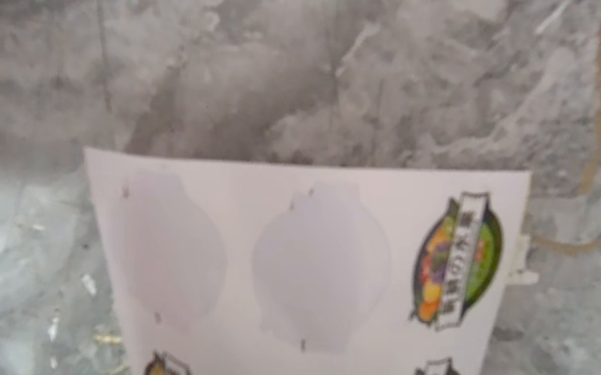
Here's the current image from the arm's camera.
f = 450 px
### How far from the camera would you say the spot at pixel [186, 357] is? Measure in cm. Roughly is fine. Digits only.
8

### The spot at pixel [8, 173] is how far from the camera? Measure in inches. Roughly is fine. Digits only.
3

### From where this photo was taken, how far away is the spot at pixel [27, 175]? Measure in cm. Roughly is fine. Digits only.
8

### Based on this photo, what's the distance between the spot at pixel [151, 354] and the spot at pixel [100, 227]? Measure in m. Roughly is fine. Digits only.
0.02

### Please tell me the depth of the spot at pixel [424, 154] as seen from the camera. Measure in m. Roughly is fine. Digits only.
0.08

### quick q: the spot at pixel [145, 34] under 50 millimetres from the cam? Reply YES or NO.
NO

